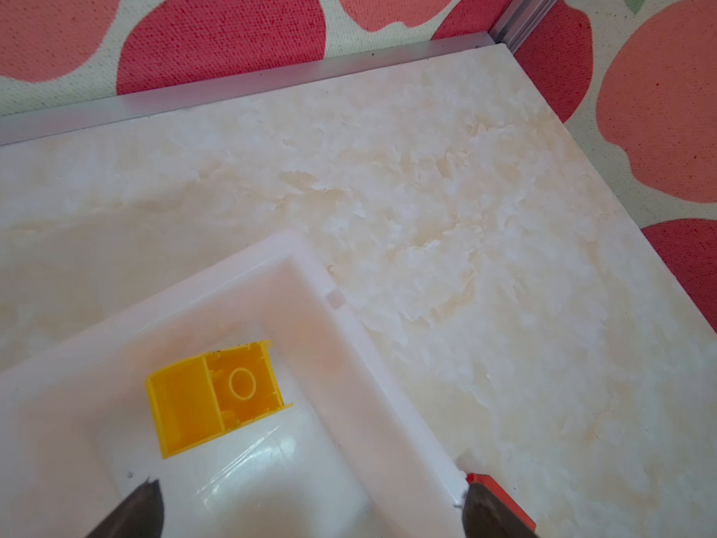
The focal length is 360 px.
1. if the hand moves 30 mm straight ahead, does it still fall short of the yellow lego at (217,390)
Yes
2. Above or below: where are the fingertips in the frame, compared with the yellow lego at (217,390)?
Below
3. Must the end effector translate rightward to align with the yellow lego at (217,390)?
No
